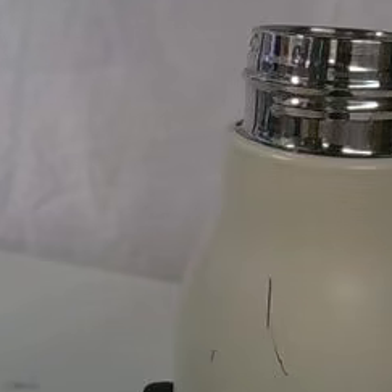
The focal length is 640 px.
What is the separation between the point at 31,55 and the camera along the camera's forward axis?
585mm

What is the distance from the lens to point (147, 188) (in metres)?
0.580

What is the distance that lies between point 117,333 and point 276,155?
0.346 m

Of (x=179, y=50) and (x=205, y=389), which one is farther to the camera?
(x=179, y=50)

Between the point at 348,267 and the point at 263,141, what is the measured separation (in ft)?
0.101

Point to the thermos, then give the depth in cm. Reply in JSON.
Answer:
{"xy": [321, 314], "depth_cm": 12.4}

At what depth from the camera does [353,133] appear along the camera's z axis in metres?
0.120

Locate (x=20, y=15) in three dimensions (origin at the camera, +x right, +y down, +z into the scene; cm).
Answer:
(-15.2, -15.8, 57.9)

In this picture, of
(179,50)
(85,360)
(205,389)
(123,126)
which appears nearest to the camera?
(205,389)

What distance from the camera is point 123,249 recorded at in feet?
1.990

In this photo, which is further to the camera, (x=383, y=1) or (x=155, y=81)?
(x=155, y=81)

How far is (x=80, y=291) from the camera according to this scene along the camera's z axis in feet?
1.670

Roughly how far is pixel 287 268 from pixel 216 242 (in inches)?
0.76

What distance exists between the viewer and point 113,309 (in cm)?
48.1

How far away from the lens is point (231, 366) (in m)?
0.135

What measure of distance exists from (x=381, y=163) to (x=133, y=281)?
0.423 m

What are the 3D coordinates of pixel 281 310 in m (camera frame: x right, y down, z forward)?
(0.017, 0.023, 0.127)

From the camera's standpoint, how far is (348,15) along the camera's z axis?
18.88 inches
